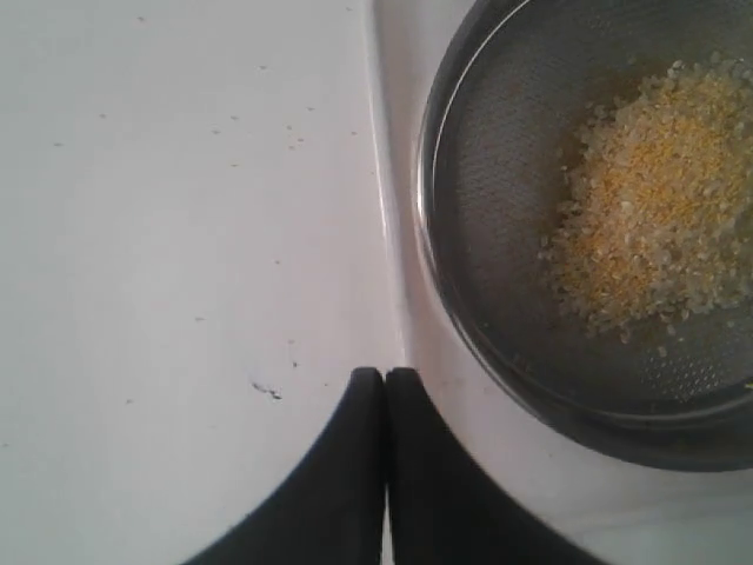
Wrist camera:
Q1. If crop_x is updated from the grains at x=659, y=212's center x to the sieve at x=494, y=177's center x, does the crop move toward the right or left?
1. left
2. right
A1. 1

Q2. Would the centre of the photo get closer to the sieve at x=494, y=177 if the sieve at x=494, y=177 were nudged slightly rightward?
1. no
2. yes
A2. 1

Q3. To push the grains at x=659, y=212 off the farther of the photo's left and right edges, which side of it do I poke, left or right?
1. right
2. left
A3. 1

